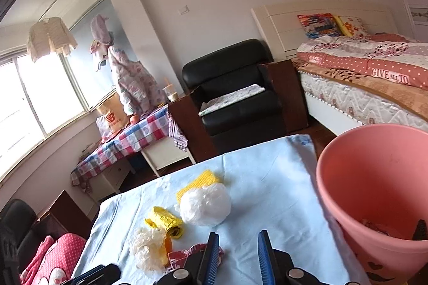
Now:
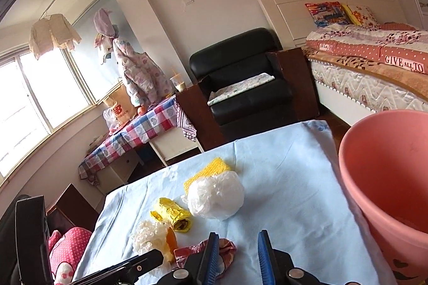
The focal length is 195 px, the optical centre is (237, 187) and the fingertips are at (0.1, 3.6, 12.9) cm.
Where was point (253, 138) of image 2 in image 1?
[241, 151]
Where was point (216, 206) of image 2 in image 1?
[206, 215]
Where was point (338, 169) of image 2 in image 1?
[315, 181]
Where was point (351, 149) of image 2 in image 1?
[331, 161]
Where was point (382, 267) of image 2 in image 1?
[354, 268]
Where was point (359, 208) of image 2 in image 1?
[332, 216]
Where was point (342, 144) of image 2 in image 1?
[321, 157]
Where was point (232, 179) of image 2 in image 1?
[220, 190]
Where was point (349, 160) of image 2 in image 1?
[328, 172]
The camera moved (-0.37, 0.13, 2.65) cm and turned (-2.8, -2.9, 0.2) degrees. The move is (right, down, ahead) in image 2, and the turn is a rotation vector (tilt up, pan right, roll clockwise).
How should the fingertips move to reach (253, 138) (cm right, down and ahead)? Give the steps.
In image 1: (241, 151)
Lens distortion: small
Corrected for the turn = (241, 151) rotated by (2.8, 2.9, -0.2) degrees = (251, 141)
Shift in y = 141 - 138 = 3 px, too small to triangulate
Depth by eye ≈ 34.3 cm
Right of the camera ≈ 2.8 cm
Down from the camera ≈ -8.9 cm
Offset = (right, down, depth) - fingertips = (2.8, -8.9, 34.3) - (0.1, 3.6, 12.9) = (2.7, -12.5, 21.4) cm
Between the fingers? no
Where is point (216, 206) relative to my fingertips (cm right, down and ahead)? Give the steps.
In image 1: (206, 215)
Lens distortion: small
Corrected for the turn = (206, 215) rotated by (2.8, 2.9, -0.2) degrees = (216, 205)
Shift in y = 205 - 206 = -1 px, too small to triangulate
Depth by eye ≈ 22.0 cm
Right of the camera = (x - centre x) * depth / focal length = (216 - 237) * 22.0 / 195 = -2.4 cm
Down from the camera = (y - centre y) * depth / focal length = (206 - 187) * 22.0 / 195 = 2.1 cm
Offset = (right, down, depth) - fingertips = (-2.4, 2.1, 22.0) - (0.1, 3.6, 12.9) = (-2.5, -1.5, 9.1) cm
Between the fingers? no
